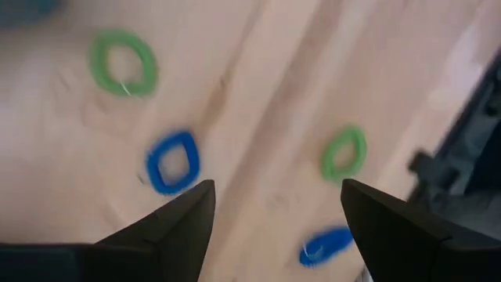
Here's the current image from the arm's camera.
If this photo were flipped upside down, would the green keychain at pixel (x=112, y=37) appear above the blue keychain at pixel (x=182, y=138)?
no
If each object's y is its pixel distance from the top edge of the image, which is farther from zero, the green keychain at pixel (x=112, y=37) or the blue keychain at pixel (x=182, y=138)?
the blue keychain
